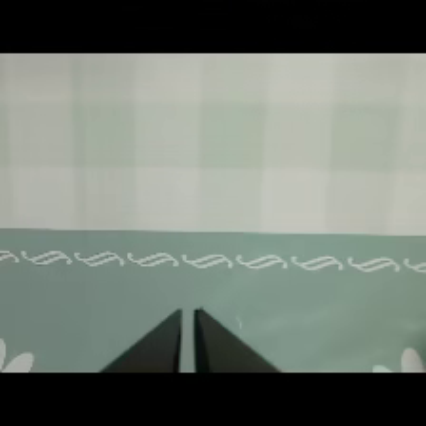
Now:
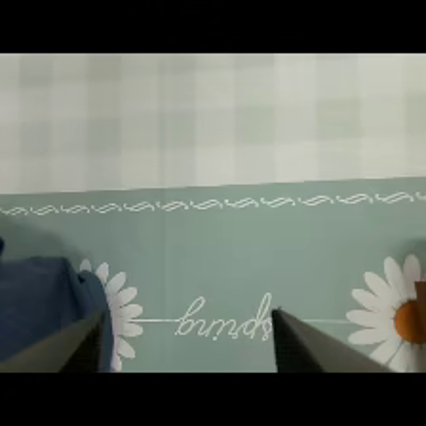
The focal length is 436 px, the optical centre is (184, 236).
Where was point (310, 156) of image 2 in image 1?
[313, 196]
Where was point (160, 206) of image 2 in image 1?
[81, 258]
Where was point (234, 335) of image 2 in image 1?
out of view
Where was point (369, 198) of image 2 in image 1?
[391, 265]
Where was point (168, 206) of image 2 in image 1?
[94, 258]
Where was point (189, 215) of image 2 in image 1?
[126, 275]
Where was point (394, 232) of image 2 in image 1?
[418, 315]
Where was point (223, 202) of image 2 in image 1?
[178, 258]
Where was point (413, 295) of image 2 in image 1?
out of view
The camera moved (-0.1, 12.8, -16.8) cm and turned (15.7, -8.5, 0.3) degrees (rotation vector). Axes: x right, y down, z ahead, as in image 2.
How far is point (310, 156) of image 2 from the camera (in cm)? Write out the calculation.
Same point in image 1: (313, 196)
Lens distortion: small
Without the rotation = (313, 196) rotated by (-15.7, 8.5, -0.3) degrees = (390, 317)
Shift in y = 317 − 156 = 161 px
Pixels from centre = 317 − 236 = 81 px
Depth = (focal length × move down − pixels from centre × move ahead) ÷ shift = (436 × 12.8 − 81 × (-16.8)) ÷ 161 = (5580.8 − (-1360.8)) ÷ 161 = 6941.6 ÷ 161 = 43.1 cm
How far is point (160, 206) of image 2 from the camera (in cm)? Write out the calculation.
Same point in image 1: (81, 258)
Lens distortion: small
Without the rotation = (81, 258) rotated by (-15.7, 8.5, -0.3) degrees = (145, 381)
Shift in y = 381 − 206 = 175 px
Pixels from centre = 381 − 236 = 145 px
Depth = (focal length × move down − pixels from centre × move ahead) ÷ shift = (436 × 12.8 − 145 × (-16.8)) ÷ 175 = (5580.8 − (-2436)) ÷ 175 = 8016.8 ÷ 175 = 45.8 cm
